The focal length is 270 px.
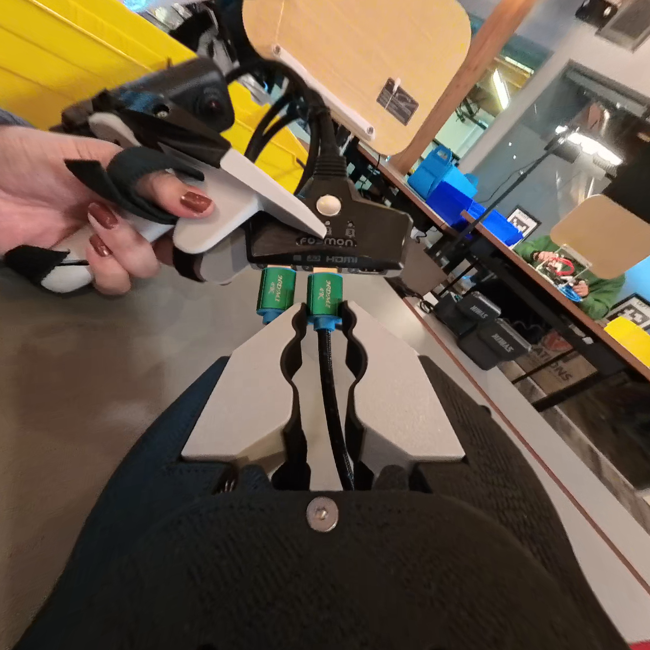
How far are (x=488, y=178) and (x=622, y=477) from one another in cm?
363.4

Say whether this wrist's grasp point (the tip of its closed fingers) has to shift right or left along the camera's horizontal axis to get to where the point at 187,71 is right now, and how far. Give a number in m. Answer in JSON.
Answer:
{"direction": "left", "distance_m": 0.096}

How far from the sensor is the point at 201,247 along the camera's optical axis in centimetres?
13.8

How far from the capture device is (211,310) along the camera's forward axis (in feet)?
0.761

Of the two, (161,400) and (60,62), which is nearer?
(161,400)

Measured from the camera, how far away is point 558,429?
269.9cm

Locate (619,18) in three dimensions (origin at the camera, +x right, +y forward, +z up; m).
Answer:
(2.721, 2.524, 2.840)

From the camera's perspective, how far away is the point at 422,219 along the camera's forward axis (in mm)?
1758

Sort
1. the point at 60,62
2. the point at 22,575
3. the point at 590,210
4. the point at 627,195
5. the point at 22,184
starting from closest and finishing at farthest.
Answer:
1. the point at 22,575
2. the point at 22,184
3. the point at 60,62
4. the point at 627,195
5. the point at 590,210

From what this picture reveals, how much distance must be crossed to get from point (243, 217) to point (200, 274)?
54 mm

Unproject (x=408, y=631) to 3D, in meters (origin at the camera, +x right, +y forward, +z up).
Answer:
(0.012, 0.038, -0.043)

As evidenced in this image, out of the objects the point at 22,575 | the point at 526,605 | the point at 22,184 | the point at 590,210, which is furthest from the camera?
the point at 590,210

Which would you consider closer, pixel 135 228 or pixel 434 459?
pixel 434 459

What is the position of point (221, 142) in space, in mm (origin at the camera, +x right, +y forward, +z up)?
(-53, 140, 94)

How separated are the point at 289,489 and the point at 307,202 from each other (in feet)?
0.577

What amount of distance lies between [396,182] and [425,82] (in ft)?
4.725

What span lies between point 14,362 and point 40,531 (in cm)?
8.2

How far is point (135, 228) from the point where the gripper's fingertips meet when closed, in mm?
118

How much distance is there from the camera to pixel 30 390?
0.134m

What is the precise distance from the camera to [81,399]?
14.3 cm

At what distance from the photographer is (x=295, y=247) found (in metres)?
0.150

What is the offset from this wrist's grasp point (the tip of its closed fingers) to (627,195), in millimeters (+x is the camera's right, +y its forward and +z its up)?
(1252, 974, 523)

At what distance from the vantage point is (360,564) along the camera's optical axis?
1.73 inches

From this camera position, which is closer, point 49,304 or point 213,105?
point 49,304

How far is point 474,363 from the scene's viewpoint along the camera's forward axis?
509 millimetres

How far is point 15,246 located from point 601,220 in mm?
1788

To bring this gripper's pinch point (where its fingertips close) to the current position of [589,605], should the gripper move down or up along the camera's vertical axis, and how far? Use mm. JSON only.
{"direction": "down", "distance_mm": 58}
